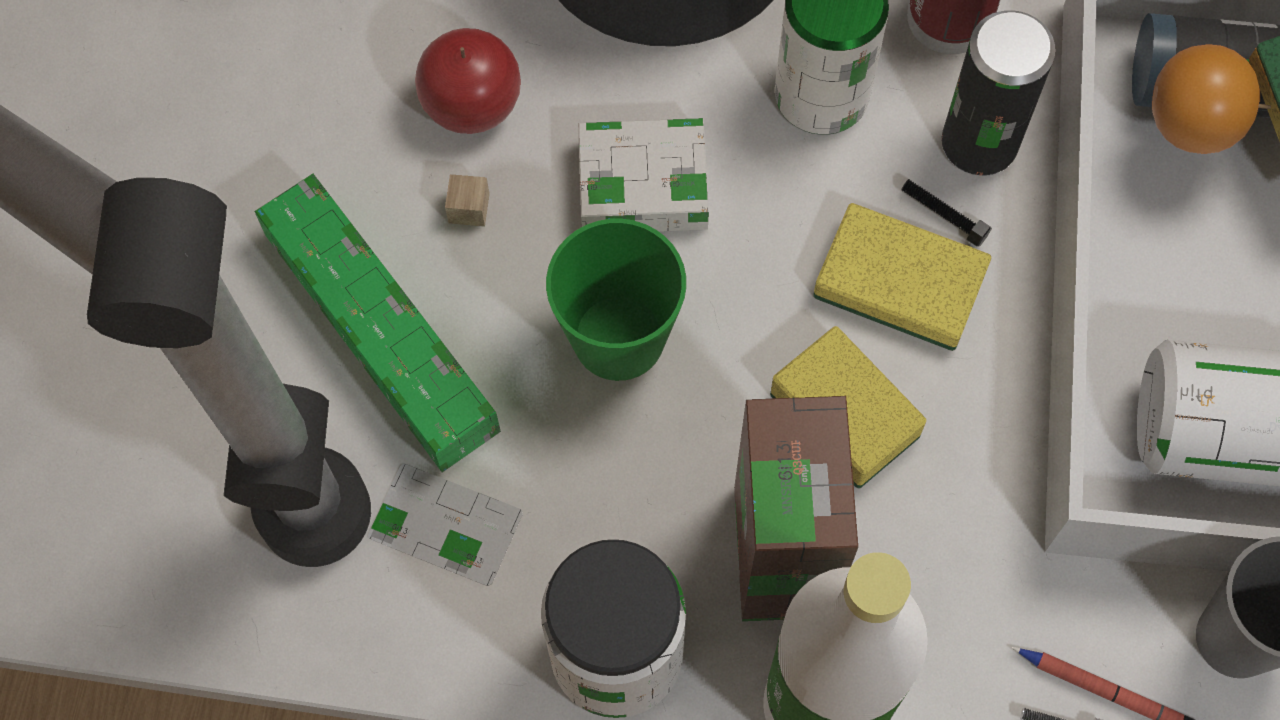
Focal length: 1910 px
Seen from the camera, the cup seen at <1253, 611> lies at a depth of 1.2 metres.
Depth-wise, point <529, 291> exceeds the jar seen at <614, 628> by 0.2 metres.
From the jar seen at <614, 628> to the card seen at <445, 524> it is 0.2 metres.
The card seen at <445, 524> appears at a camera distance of 1.2 metres.
